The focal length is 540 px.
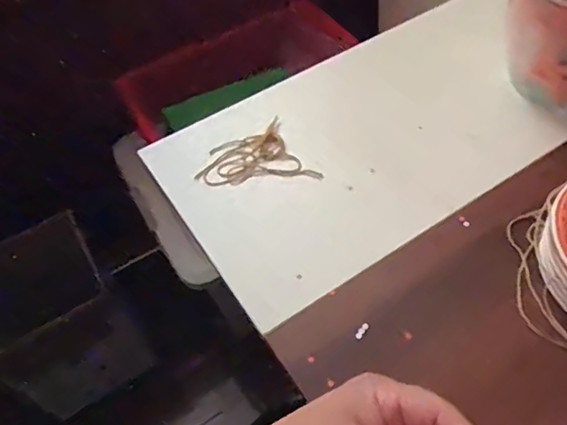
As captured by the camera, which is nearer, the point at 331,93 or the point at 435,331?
the point at 435,331

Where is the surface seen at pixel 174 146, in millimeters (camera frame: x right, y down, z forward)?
(-123, -75, 616)

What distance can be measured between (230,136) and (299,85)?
0.374ft

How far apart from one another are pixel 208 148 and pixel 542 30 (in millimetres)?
374

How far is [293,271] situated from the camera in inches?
19.75

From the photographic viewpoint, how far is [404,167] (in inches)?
22.19

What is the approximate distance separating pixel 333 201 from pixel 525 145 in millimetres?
226

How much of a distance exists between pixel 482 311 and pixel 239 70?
90.1 centimetres

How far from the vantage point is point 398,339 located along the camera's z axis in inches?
17.92

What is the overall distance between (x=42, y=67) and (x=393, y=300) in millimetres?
691

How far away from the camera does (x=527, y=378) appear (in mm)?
426

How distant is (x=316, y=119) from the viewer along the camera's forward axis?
62.0 cm

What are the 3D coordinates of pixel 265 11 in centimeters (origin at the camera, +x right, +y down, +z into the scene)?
(-3.8, -43.4, 116.2)

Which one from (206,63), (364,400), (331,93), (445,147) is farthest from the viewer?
(206,63)

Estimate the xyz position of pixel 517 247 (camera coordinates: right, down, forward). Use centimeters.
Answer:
(21.9, 3.3, 48.9)

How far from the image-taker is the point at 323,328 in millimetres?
465

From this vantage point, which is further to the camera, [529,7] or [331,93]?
[331,93]

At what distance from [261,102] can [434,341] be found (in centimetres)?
34.6

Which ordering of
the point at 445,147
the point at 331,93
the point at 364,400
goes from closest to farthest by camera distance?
the point at 364,400 < the point at 445,147 < the point at 331,93

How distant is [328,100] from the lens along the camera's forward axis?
0.63 metres

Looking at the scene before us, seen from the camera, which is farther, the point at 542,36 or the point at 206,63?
the point at 206,63

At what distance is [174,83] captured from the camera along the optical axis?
3.663ft

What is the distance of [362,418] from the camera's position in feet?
0.83
